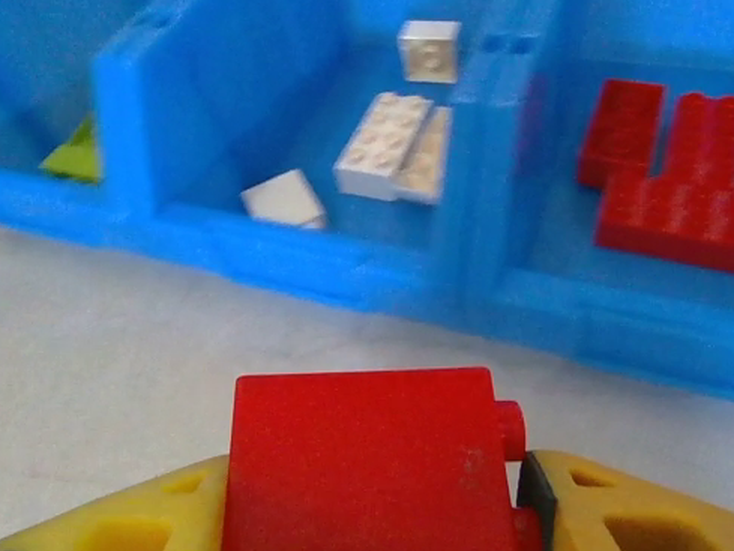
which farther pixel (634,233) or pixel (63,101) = Pixel (63,101).
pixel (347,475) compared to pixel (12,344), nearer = Pixel (347,475).
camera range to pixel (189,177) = 27.7 cm.
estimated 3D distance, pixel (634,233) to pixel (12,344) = 31.1 cm.
